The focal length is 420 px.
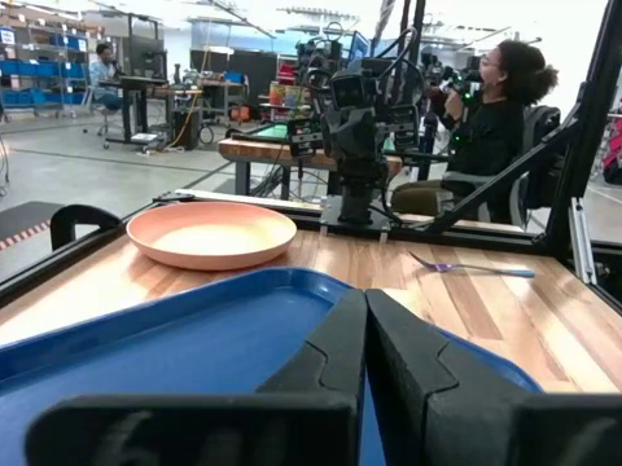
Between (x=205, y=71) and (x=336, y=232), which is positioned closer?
(x=336, y=232)

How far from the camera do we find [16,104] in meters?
4.84

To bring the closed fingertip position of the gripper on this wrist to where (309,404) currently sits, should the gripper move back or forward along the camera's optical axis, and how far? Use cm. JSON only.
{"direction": "back", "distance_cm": 7.4}

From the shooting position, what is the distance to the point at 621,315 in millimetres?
532

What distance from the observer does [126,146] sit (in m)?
5.32

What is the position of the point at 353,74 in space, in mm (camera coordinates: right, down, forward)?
(58, -214, 566)

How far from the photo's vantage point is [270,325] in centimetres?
45.1

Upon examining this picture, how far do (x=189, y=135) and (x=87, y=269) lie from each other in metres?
5.06

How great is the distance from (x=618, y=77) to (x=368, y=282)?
1.679 feet

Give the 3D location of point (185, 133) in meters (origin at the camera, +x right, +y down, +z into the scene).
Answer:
(-1.544, -1.229, 5.286)

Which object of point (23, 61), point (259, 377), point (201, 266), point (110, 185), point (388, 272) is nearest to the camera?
point (259, 377)

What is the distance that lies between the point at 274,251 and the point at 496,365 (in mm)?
326

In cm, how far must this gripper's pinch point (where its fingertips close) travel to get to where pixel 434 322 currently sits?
40.5

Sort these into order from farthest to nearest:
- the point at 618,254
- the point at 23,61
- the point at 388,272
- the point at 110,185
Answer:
1. the point at 23,61
2. the point at 110,185
3. the point at 618,254
4. the point at 388,272

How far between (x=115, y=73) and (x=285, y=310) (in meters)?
5.36

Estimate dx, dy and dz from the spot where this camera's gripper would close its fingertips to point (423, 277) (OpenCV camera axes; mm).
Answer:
(148, 45, 491)

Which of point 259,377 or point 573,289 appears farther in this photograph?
point 573,289

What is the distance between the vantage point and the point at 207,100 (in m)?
5.28

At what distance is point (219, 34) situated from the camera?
5114 millimetres

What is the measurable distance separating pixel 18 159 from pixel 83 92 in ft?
4.57

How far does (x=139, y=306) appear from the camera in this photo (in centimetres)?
43.4

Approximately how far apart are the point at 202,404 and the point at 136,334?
42.8 centimetres

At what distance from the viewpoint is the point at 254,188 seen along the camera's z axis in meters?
2.17

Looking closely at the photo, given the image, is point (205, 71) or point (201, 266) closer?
point (201, 266)

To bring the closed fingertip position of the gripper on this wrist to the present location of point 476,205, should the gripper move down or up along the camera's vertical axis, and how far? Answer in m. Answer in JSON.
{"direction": "up", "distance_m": 0.068}

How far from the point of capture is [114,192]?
11.645ft

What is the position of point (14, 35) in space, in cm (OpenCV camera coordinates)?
(-322.8, -215.8, 470.6)
